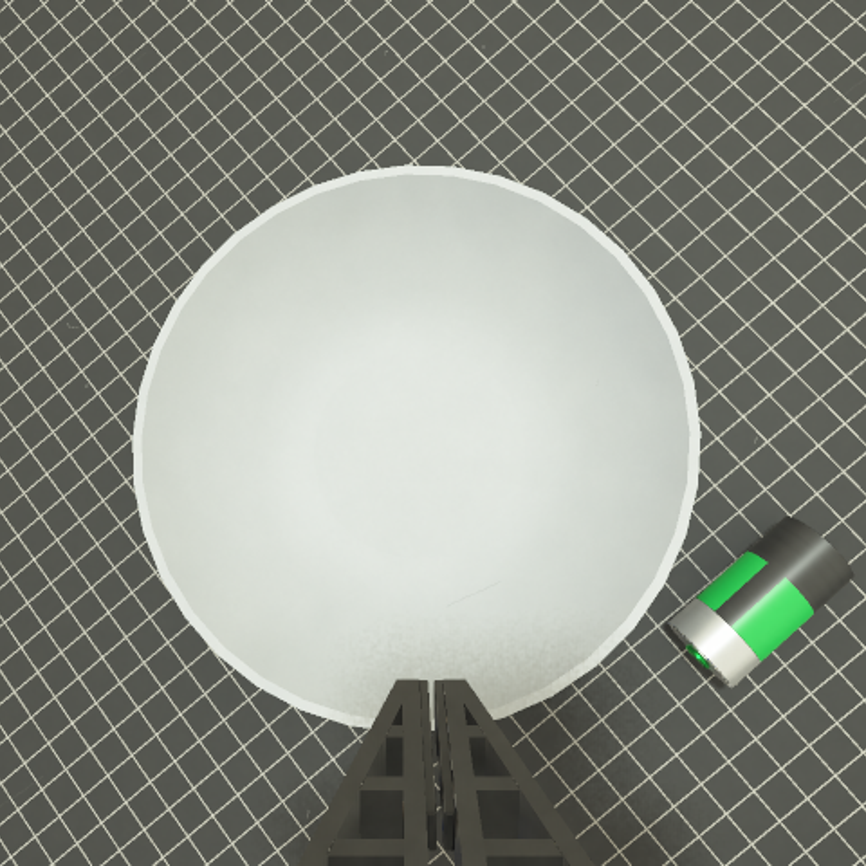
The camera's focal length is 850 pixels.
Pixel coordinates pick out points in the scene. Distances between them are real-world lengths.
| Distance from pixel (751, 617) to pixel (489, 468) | 9.3 centimeters |
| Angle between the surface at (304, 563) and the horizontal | 34 degrees |
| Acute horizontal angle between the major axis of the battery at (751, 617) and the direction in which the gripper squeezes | 42 degrees |
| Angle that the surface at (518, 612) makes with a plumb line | 48 degrees |
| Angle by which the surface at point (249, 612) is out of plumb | 36 degrees |
